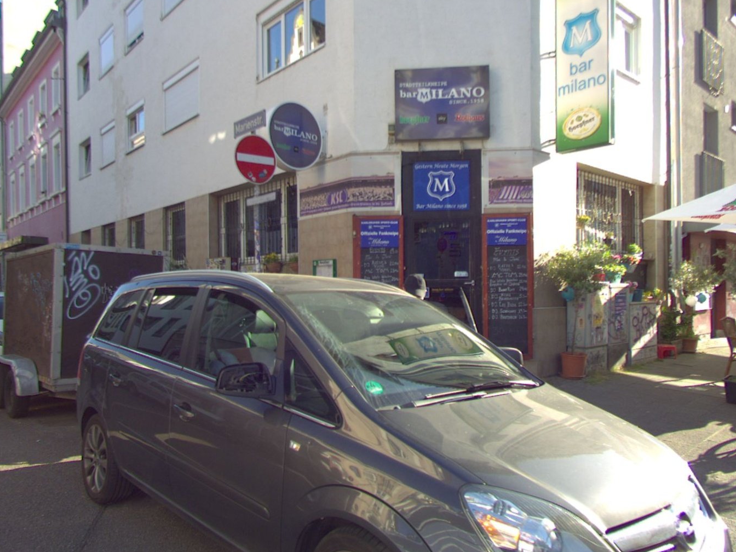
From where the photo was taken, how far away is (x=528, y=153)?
7.95 metres

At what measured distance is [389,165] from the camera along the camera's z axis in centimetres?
806

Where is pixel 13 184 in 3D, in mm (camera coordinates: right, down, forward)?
(-18424, -4651, 27880)

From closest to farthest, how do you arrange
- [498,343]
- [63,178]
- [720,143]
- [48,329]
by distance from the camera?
[498,343] < [48,329] < [720,143] < [63,178]

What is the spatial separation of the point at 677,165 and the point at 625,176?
6.69 feet

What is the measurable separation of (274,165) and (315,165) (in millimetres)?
1789

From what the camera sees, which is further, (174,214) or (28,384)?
(174,214)

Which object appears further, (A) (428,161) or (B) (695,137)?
(B) (695,137)

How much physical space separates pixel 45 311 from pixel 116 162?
11185 mm

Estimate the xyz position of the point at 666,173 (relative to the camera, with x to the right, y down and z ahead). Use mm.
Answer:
(6135, -2039, 11509)

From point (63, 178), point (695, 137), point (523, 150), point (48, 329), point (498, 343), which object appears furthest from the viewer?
point (63, 178)

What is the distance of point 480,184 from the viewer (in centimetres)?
797

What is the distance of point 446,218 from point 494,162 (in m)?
1.03

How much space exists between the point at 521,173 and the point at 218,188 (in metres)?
6.17

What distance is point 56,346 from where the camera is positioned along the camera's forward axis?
19.3 feet

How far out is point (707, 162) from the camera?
43.1 ft

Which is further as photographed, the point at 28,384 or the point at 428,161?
the point at 428,161

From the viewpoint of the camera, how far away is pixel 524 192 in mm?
7964

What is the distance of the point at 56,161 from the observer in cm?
2171

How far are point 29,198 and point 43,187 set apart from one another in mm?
2477

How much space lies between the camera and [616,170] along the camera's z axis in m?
9.92

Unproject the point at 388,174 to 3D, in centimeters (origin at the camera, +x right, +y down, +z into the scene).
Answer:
(30, -144, 805)

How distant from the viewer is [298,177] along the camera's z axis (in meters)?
9.06
